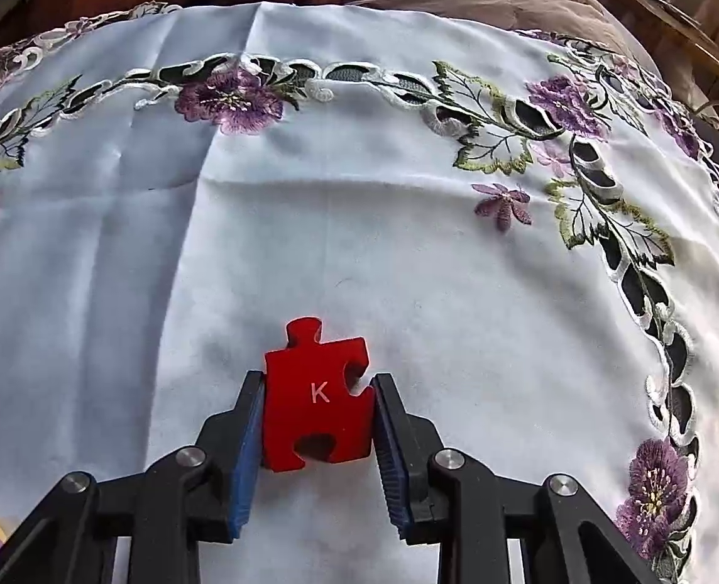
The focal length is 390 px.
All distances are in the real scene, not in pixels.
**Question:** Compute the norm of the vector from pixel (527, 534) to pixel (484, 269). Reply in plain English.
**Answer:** A string stretched from pixel (527, 534) to pixel (484, 269) would measure 10.3 centimeters.

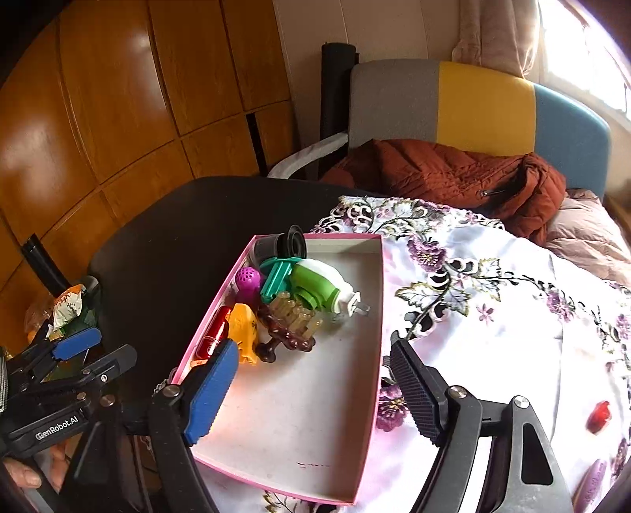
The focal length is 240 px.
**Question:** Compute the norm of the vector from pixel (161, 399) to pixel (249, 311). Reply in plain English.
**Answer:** A string stretched from pixel (161, 399) to pixel (249, 311) would measure 19.1 centimeters.

